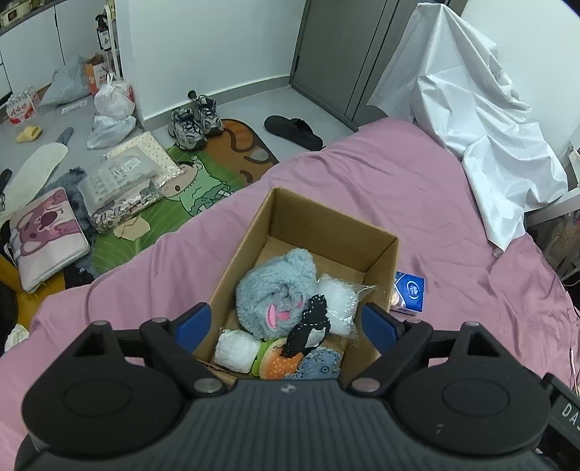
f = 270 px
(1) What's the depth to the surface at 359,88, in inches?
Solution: Maybe 45.1 inches.
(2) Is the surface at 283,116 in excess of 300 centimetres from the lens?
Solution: no
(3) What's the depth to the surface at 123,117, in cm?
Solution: The depth is 94.0 centimetres.
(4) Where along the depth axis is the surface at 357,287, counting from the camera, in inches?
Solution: The camera is 10.9 inches from the surface at 357,287.
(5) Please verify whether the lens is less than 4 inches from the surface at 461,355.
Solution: yes
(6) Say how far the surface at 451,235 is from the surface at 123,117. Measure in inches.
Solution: Close to 49.7 inches.
